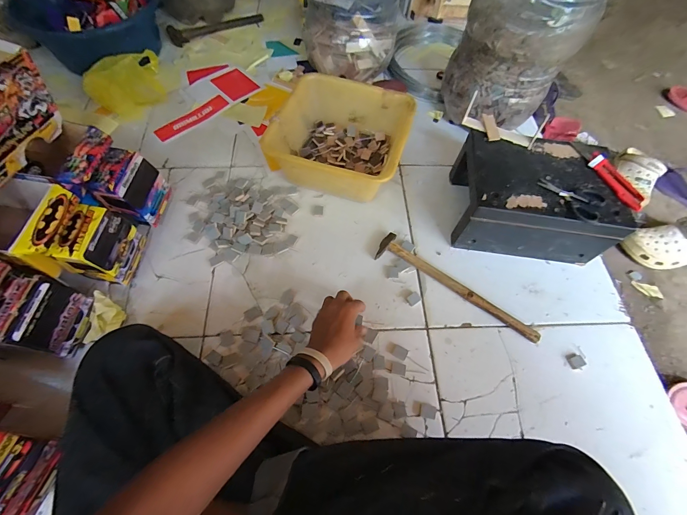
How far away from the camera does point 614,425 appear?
0.53 m

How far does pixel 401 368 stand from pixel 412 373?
0.071 feet

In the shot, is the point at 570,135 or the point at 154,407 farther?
the point at 570,135

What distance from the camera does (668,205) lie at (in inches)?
34.69

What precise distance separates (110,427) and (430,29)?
118.4 centimetres

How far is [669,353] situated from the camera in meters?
0.67

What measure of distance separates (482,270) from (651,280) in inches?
17.93

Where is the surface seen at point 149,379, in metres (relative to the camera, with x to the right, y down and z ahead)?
(-0.256, 0.161, 0.425)

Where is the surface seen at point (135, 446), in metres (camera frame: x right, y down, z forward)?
(-0.252, 0.230, 0.390)

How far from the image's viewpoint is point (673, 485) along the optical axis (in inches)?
19.22

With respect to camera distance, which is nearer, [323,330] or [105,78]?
[323,330]

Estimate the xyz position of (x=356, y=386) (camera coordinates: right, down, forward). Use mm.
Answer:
(20, 209, 525)

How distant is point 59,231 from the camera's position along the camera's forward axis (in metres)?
0.48

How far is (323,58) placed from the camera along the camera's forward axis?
812 millimetres

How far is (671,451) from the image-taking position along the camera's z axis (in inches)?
20.06

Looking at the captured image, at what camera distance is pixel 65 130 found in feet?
1.86

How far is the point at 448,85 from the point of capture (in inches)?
30.29

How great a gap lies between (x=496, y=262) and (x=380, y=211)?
262mm

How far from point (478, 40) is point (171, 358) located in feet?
2.63

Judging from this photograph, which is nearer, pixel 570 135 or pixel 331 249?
pixel 331 249

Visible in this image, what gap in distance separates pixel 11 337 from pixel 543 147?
0.93m

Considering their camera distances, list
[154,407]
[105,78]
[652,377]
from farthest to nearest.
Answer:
[105,78]
[652,377]
[154,407]

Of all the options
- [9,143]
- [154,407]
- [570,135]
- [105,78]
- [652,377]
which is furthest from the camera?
[570,135]
